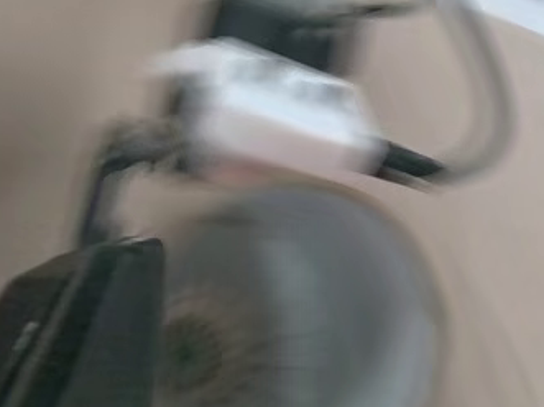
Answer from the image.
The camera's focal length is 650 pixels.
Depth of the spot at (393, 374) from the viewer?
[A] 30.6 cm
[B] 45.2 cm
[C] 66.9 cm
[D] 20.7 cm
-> A
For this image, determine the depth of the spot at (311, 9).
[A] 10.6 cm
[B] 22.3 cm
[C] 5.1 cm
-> B
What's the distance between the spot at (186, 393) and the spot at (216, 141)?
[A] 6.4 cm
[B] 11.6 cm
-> B
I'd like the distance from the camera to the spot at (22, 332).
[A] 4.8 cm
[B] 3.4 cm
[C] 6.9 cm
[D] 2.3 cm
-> C
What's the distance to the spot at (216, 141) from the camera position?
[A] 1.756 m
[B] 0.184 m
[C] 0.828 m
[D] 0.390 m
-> B
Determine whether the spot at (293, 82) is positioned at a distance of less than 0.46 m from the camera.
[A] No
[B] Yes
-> B
